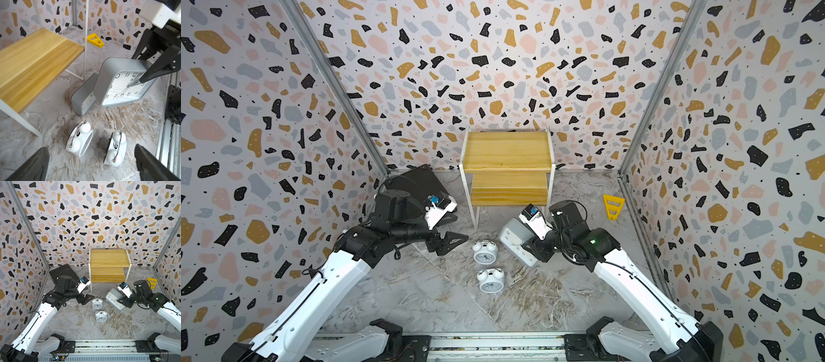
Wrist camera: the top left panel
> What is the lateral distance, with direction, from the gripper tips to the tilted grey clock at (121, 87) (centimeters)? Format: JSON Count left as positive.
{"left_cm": -6.9}
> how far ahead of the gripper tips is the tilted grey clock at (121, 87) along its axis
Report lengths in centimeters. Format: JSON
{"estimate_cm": 15.5}
